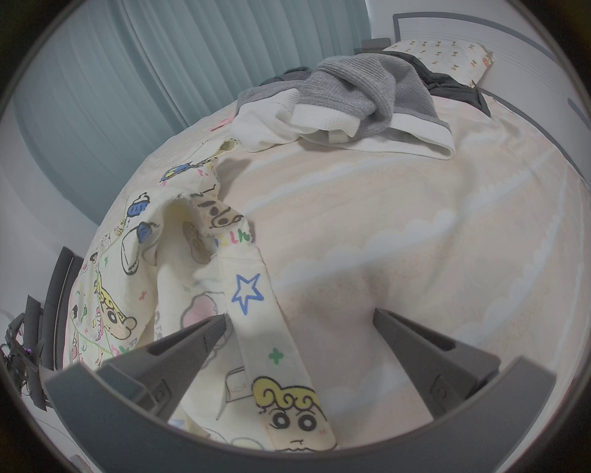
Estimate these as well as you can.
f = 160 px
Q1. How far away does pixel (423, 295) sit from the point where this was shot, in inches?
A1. approximately 2.8 inches

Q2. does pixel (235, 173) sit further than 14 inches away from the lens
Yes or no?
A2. no

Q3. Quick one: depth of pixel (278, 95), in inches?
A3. approximately 6.6 inches

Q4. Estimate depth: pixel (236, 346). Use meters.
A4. approximately 0.078 meters

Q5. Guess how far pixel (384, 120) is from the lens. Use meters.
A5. approximately 0.117 meters

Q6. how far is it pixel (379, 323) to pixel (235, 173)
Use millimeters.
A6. approximately 206 millimeters

